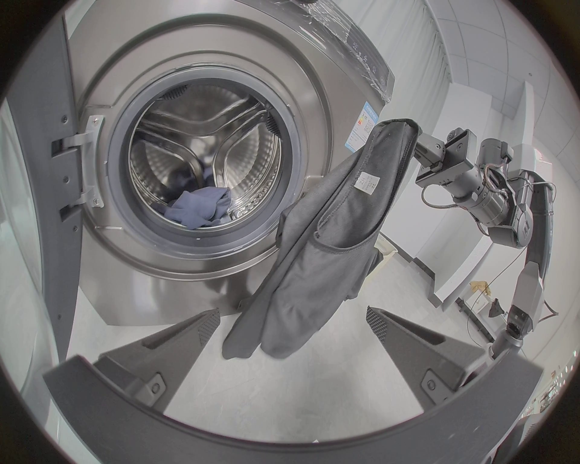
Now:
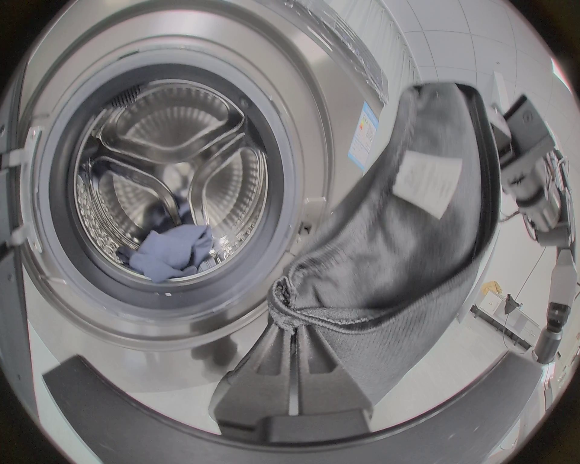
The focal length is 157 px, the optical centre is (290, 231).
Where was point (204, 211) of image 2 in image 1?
[224, 176]
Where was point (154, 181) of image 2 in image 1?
[183, 149]
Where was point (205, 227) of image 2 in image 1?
[226, 189]
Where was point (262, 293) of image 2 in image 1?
[267, 243]
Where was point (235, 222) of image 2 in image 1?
[248, 186]
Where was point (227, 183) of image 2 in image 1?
[244, 151]
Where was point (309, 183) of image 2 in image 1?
[311, 165]
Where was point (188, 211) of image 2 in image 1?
[210, 175]
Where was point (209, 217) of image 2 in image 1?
[227, 181]
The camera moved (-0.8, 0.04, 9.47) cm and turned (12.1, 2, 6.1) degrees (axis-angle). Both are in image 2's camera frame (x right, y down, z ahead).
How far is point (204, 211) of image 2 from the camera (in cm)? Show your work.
Same point in image 1: (224, 176)
Lens distortion: too large to triangulate
Estimated depth ≈ 40.8 cm
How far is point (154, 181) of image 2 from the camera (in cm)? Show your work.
Same point in image 1: (183, 149)
Lens distortion: too large to triangulate
Estimated depth ≈ 30.4 cm
